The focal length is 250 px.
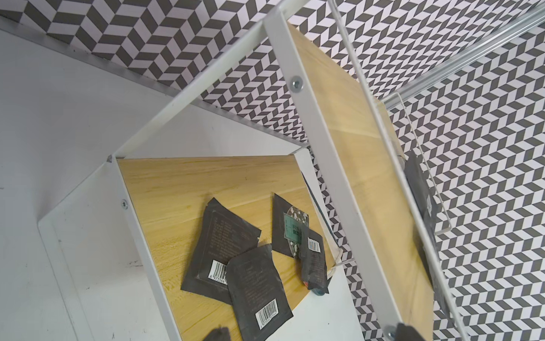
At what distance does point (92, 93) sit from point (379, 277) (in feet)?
1.48

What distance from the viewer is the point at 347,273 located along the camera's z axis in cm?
85.5

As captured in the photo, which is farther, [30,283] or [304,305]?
[304,305]

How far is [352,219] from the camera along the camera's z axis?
124mm

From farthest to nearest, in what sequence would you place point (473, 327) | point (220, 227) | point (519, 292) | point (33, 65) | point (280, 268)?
point (473, 327)
point (519, 292)
point (33, 65)
point (280, 268)
point (220, 227)

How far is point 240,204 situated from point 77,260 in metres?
0.20

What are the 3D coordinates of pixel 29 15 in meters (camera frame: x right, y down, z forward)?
(-0.310, -0.186, 0.373)

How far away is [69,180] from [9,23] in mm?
202

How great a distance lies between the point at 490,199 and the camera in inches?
25.40

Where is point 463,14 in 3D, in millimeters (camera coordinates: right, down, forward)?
(447, -342, 570)

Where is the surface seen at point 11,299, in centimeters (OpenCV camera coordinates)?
(-25.4, 11.8, 26.7)

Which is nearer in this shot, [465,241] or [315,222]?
[315,222]

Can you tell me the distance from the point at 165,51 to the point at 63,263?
338 mm

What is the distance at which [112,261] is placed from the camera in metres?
0.34

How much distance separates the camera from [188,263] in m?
0.23

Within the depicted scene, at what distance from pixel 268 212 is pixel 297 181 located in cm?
11.4

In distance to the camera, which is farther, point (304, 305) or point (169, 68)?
point (304, 305)

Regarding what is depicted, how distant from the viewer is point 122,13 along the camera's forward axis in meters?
0.40

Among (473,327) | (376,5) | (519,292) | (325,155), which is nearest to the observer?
(325,155)

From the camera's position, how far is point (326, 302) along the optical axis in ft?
2.21

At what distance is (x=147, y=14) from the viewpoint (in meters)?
0.41

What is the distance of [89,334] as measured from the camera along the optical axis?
297 mm

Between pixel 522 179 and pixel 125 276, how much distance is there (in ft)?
2.94
